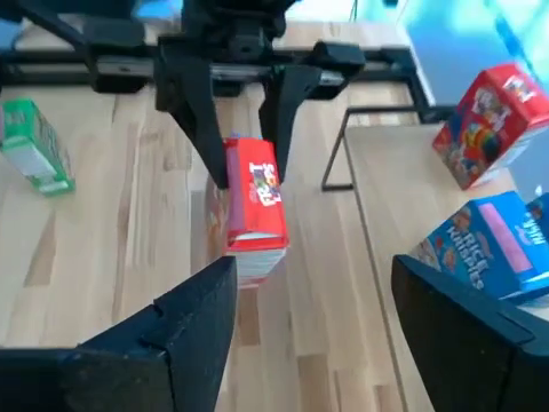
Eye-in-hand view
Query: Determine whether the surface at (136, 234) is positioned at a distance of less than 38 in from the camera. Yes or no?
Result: yes
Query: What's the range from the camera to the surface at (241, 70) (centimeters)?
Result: 25.3 cm
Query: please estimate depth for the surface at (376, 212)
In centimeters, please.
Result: 40.8 cm
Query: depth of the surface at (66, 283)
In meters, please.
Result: 0.495 m
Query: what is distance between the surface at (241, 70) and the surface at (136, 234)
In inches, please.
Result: 14.0 in
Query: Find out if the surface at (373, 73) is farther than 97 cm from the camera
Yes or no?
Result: no
